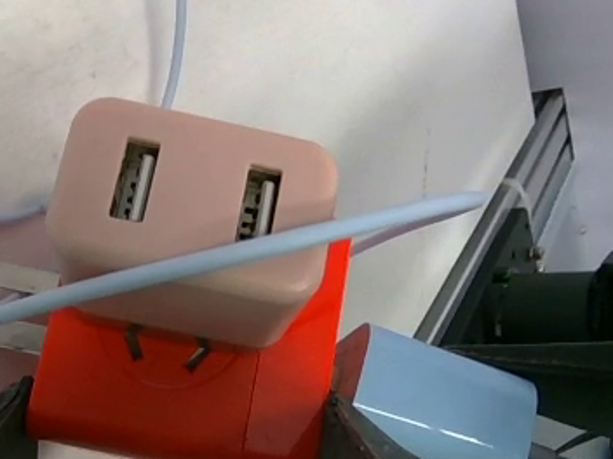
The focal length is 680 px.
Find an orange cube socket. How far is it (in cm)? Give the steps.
Position in the image: (124, 390)
Opposite edges: (49, 324), (332, 365)
Apparent size = √((332 - 49)² + (365 - 324)²) = 286 px
Real size ≈ 5.7 cm
Depth = focal length · real size / apparent size = 680 · 5.7 / 286 = 13.6 cm
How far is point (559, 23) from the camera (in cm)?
58.5
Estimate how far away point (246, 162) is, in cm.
11.0
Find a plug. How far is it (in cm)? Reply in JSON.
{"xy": [159, 185], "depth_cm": 10.8}
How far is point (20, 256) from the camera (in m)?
0.177
